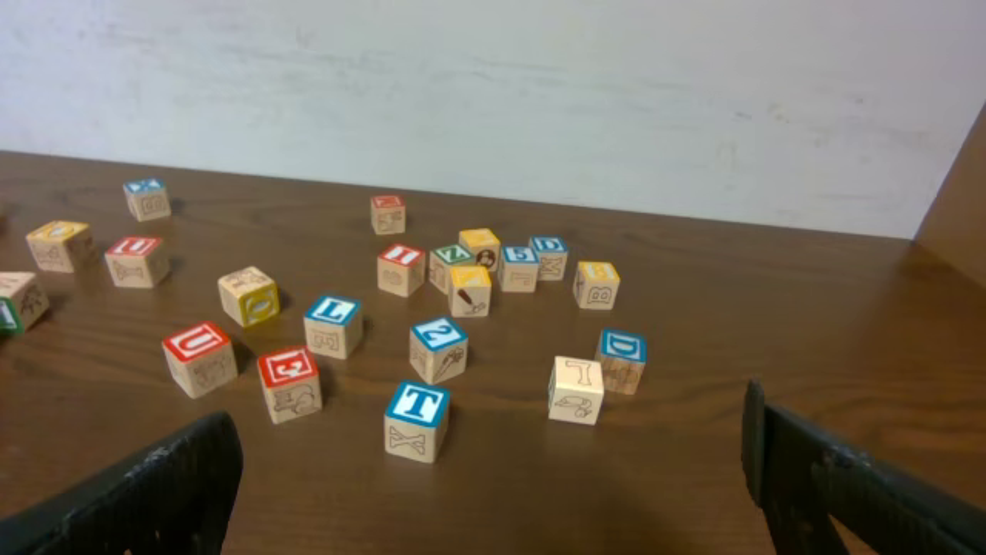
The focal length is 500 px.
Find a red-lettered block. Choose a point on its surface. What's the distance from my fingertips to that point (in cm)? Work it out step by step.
Where the fingertips would meet: at (486, 458), depth ≈ 9.5 cm
Red-lettered block: at (201, 356), depth ≈ 29.8 cm
Forward = object depth - fingertip depth = 29.8 - 9.5 = 20.3 cm
Right of the fingertips ≈ -17.2 cm
Down from the fingertips ≈ 1.4 cm
Total distance = √(forward² + right² + down²) = √(20.3² + (-17.2)² + 1.4²) = 26.6 cm
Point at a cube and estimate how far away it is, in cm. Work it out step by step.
Position in the image: (416, 418)
Edges: (407, 456), (425, 386)
Apparent span = √((425 - 407)² + (456 - 386)²) = 72 px
Real span ≈ 4.0 cm
Distance from the camera = focal length · real span / apparent span = 500 · 4.0 / 72 = 27.8 cm
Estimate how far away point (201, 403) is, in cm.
30.5
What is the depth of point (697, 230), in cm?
60.6
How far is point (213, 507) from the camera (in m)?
0.08
